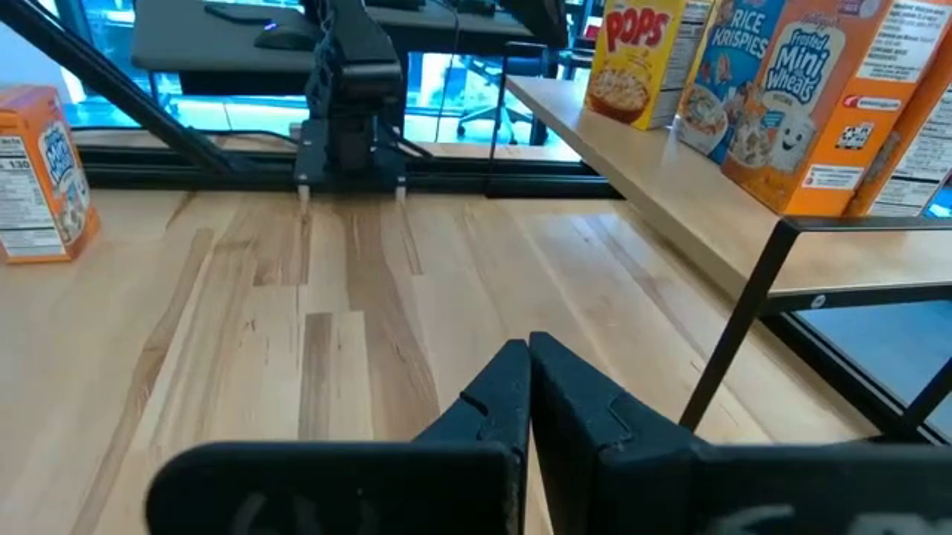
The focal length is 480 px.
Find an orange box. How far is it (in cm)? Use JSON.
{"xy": [48, 214], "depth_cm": 36.6}
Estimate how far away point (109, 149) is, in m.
0.530
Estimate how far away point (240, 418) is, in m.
0.292
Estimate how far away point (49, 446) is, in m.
0.260
